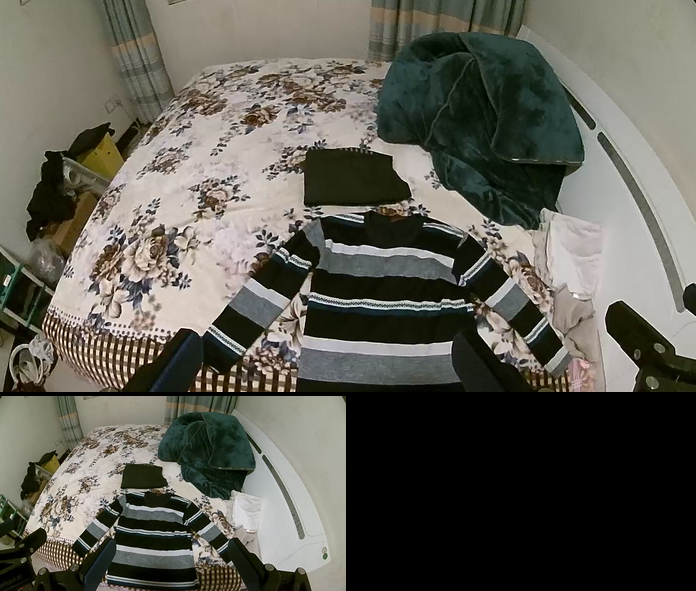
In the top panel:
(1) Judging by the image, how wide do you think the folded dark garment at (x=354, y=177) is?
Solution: 32.5 centimetres
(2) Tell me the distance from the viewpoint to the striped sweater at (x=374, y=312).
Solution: 79.7 centimetres
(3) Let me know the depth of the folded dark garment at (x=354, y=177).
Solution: 100.7 centimetres
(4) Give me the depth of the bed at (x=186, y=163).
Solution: 110.1 centimetres
